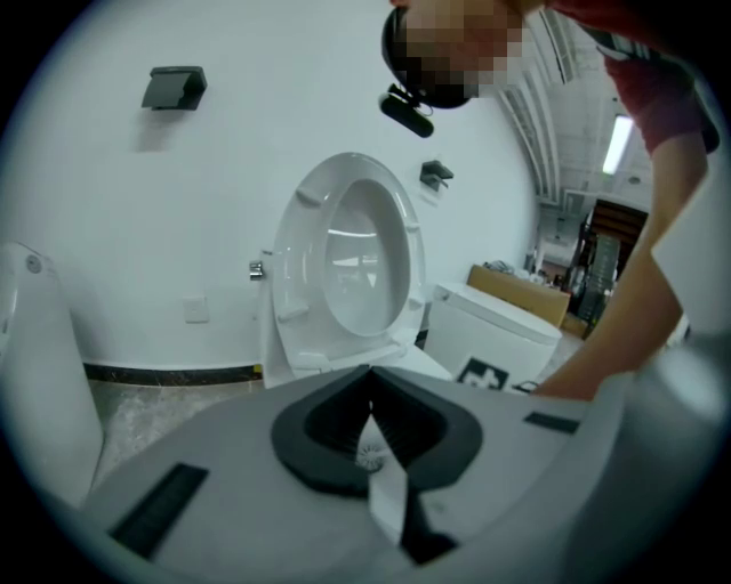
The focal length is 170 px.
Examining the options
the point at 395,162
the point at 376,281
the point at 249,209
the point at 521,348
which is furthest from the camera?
the point at 395,162

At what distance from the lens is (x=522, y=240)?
2.22m

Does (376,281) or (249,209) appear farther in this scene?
(249,209)

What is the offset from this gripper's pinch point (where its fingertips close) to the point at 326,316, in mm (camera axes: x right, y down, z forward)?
(-77, -12, 173)

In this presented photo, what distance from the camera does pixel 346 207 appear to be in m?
0.33

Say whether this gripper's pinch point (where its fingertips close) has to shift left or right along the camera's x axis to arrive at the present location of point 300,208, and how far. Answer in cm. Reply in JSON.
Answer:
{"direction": "left", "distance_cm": 11.3}

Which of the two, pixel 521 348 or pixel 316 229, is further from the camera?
pixel 521 348

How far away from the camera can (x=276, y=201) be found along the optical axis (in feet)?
1.61

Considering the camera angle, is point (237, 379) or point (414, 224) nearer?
point (414, 224)

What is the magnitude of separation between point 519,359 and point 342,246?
0.81 m

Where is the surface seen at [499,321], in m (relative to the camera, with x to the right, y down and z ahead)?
(0.559, 0.125, 0.618)

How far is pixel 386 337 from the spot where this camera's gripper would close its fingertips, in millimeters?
270

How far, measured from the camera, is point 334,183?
269 mm

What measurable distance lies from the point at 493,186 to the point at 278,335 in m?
1.89

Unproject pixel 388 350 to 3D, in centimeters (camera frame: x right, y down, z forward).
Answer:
(4.9, 13.5, 37.8)

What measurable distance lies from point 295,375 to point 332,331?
102 mm

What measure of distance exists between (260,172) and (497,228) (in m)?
1.96

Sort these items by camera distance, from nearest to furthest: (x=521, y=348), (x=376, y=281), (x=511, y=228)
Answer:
(x=376, y=281) → (x=521, y=348) → (x=511, y=228)

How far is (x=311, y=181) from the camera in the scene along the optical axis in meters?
0.25

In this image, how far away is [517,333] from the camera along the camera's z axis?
557 mm

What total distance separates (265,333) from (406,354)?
329 millimetres

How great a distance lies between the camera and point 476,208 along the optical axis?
1123 millimetres

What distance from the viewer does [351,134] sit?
519 millimetres

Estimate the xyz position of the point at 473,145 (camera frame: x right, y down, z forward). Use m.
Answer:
(0.761, -1.056, 0.893)

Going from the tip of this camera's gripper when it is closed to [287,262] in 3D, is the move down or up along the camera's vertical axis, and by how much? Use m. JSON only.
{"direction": "up", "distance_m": 0.098}

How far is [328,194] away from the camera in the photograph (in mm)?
266

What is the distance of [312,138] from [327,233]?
1.615ft
